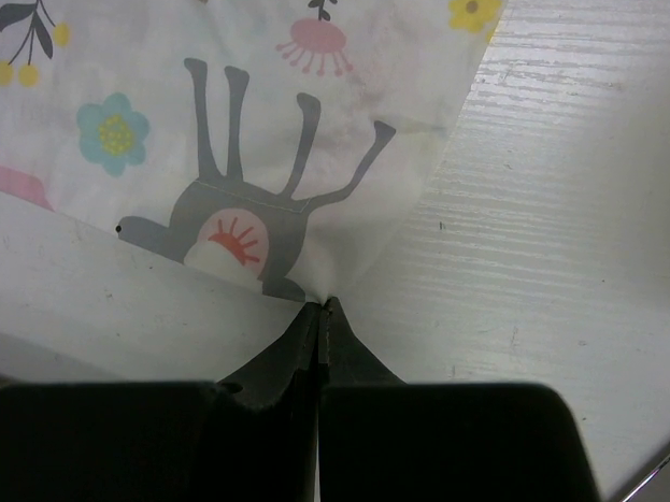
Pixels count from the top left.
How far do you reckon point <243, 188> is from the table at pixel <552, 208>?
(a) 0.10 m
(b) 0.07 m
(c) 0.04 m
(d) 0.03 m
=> (a)
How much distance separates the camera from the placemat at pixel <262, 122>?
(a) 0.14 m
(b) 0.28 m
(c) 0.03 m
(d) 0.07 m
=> (a)
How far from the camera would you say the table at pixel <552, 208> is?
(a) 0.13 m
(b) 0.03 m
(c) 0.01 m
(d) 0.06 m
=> (a)
